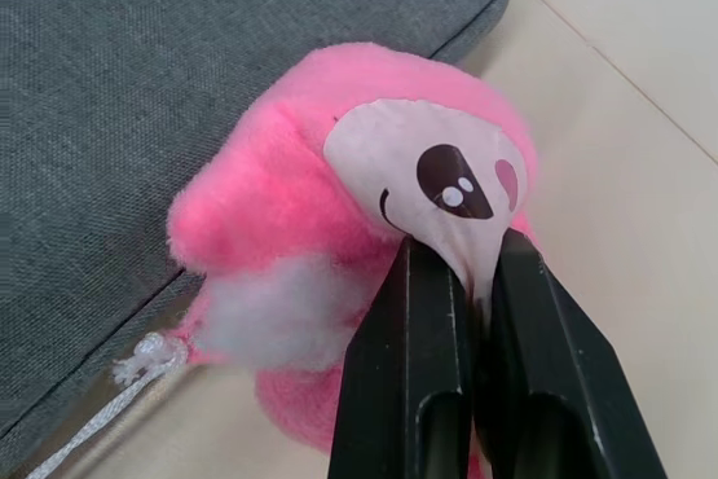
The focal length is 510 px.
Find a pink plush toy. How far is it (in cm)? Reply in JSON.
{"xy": [371, 146], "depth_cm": 8.5}
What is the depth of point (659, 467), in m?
0.054
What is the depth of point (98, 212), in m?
0.099
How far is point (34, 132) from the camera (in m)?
0.101
